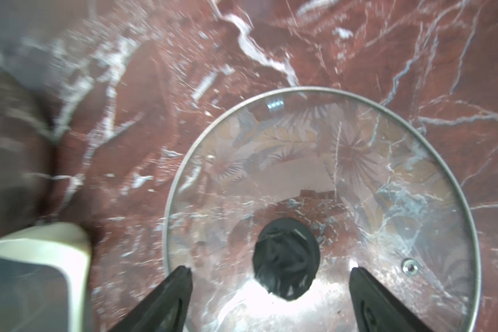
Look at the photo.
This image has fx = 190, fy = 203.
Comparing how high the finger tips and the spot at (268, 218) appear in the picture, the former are lower.
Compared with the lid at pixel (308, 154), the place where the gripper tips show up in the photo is lower.
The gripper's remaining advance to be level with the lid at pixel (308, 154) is 9 cm.
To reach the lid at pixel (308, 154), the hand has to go right.
